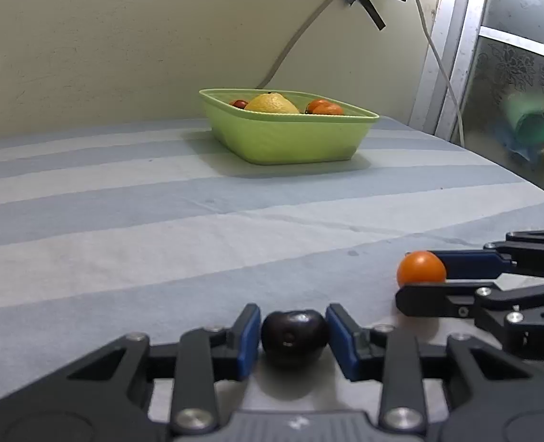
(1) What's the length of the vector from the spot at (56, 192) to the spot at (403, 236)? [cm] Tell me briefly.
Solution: Roughly 29.0 cm.
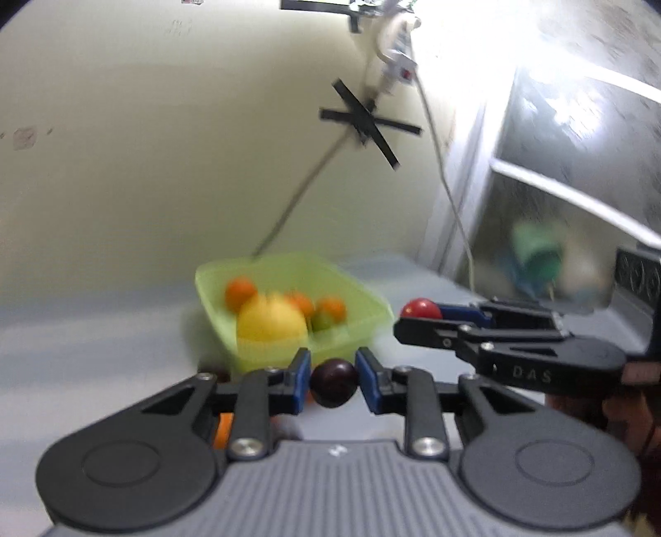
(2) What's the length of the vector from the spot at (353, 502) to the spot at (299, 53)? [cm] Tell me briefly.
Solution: Roughly 48.0 cm.
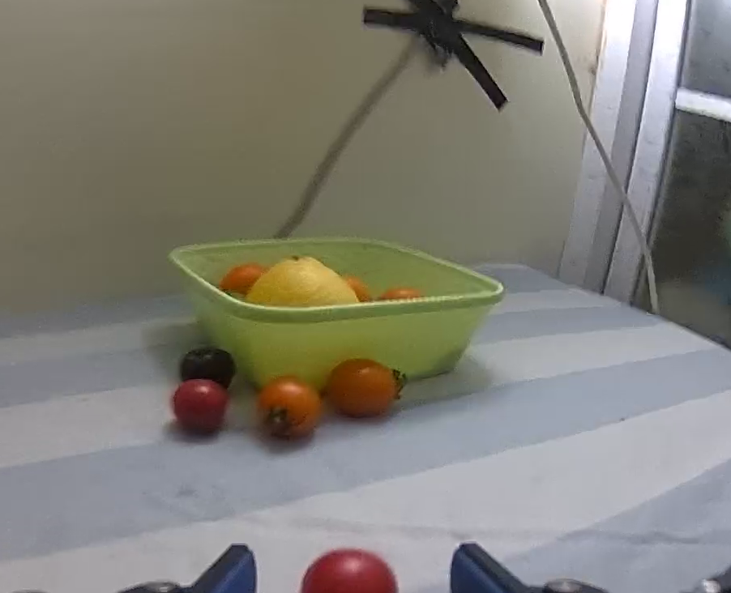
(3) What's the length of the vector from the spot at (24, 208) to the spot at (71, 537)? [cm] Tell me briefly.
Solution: Roughly 32.1 cm.
